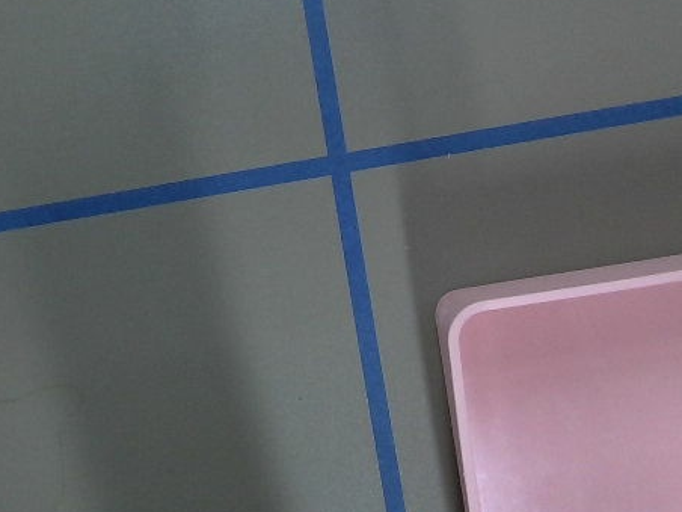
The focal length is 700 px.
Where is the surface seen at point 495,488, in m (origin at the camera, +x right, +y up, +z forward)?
(0.080, -0.121, 0.367)

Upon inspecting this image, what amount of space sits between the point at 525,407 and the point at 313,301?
0.403 feet

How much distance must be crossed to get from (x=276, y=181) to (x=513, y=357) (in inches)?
5.98

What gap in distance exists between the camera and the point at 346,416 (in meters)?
0.37

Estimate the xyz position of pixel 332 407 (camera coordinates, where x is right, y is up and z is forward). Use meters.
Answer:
(-0.004, -0.079, 0.367)

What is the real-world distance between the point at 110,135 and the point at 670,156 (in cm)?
28.7

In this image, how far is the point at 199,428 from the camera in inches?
14.45

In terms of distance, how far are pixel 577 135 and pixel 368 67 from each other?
112 mm

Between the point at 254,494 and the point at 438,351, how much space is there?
0.12 m

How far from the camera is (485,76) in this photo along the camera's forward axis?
355mm

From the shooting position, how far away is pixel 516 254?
36.2cm

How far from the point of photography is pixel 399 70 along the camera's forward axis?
0.35 metres

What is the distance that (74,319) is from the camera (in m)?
0.36

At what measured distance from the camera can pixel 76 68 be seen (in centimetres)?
35.3

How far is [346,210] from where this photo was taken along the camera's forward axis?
360mm

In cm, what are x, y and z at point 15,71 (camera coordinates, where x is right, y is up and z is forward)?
(-16.6, 9.4, 35.3)

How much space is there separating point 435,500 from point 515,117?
0.670 feet

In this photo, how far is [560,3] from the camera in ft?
1.16
